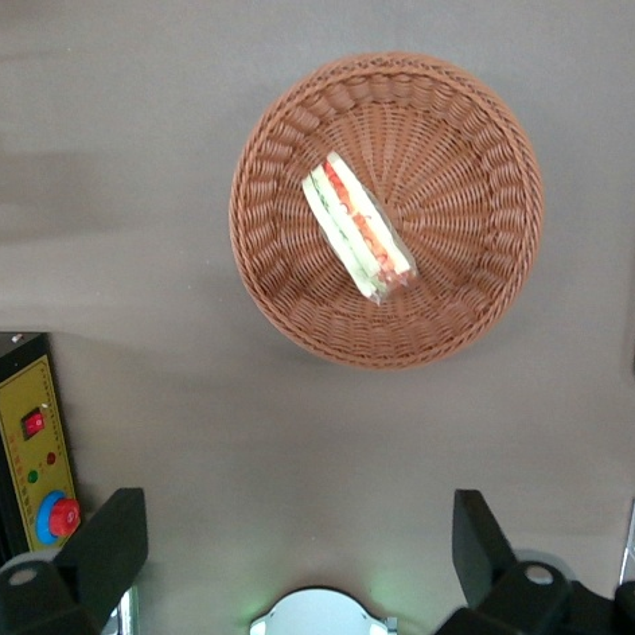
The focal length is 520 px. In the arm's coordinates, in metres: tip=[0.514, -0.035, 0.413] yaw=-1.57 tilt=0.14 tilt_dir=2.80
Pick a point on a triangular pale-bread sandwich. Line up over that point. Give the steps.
Triangular pale-bread sandwich: at (358, 226)
Spot straight below the gripper: (346, 267)
Offset right in the image ≈ 0.014 m
Offset up in the image ≈ 0.050 m
Image right, in the arm's axes = (cos(yaw), sin(yaw)) = (cos(-1.57), sin(-1.57)) = (0.001, -1.000)
Image up, in the arm's axes = (-sin(yaw), cos(yaw)) = (1.000, 0.001)
Move = offset right * image right + offset up * image up = 0.014 * (0.001, -1.000) + 0.050 * (1.000, 0.001) = (0.050, -0.014) m
Target = tip + move = (0.514, -0.035) + (0.050, -0.014) = (0.564, -0.049) m
Distance to move = sqrt(0.050^2 + (-0.014)^2) = 0.052 m
Lined up before moving (within 0.02 m)? 0.052 >= 0.02, so no
